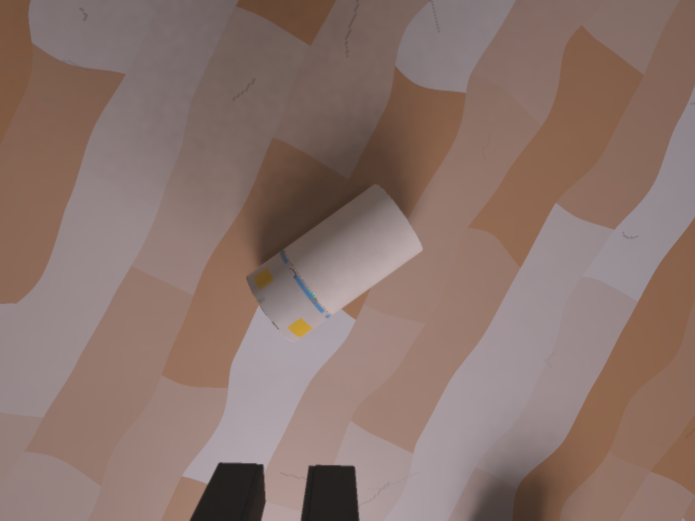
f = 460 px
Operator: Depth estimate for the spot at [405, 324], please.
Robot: approx. 16.6 cm
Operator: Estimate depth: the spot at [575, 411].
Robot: approx. 18.1 cm
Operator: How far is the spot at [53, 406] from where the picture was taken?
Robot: approx. 15.5 cm
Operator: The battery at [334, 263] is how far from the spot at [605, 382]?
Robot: approx. 12.5 cm
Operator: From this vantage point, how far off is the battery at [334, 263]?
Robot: approx. 13.3 cm
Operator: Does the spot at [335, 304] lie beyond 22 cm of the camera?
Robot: no
